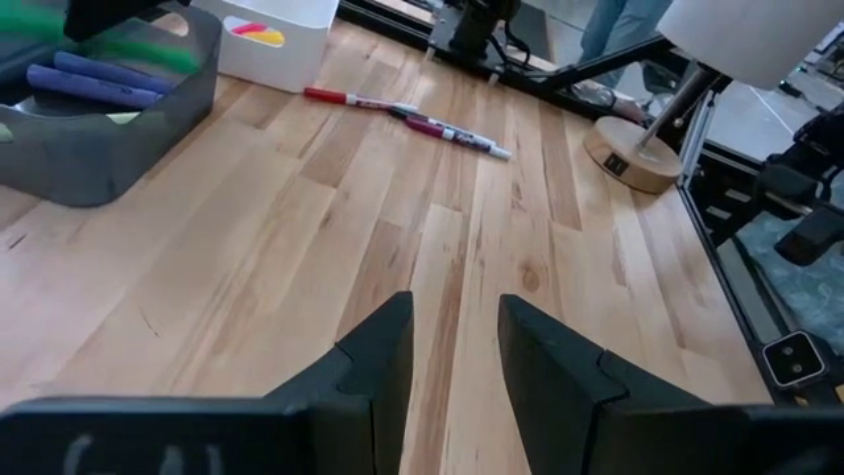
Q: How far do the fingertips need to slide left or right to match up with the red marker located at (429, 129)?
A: Left by 6 mm
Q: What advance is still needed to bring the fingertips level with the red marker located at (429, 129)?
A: Roughly 434 mm
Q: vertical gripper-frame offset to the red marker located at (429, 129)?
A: Up by 5 mm
